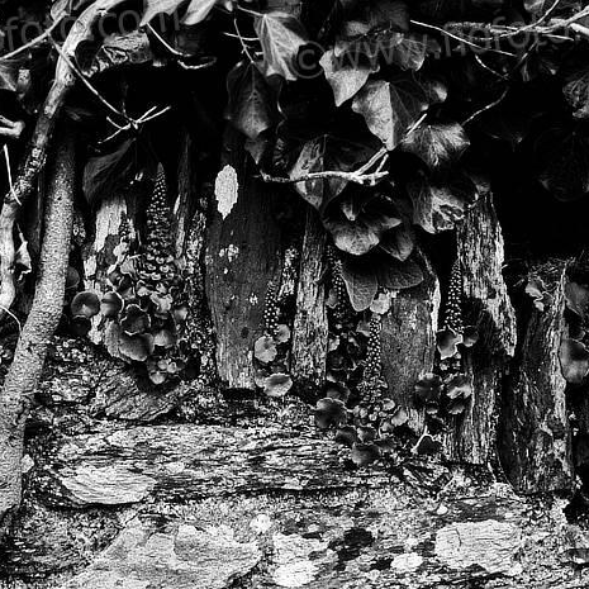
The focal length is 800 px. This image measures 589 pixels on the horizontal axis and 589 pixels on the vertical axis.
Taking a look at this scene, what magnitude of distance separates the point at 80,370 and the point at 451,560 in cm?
131

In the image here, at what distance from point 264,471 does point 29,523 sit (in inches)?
29.0

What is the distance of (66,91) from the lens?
2278mm

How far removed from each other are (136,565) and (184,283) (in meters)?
0.87

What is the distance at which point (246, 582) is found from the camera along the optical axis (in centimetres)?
245

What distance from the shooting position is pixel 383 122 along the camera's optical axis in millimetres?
2160

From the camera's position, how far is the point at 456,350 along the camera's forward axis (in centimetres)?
249

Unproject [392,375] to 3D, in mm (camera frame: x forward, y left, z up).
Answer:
(2466, -302, -252)

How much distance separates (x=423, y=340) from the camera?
8.05ft

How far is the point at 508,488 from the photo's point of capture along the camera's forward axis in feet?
8.37

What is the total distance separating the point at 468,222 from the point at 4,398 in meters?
1.50

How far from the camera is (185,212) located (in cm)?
244

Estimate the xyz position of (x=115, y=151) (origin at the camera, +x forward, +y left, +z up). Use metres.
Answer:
(2.38, 0.53, 0.43)

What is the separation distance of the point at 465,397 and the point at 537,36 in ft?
3.57

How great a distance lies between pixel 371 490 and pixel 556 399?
0.66 meters

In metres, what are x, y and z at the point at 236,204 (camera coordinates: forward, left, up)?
(2.40, 0.18, 0.27)

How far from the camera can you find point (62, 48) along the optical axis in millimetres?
2225

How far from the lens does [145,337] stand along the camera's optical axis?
7.91ft
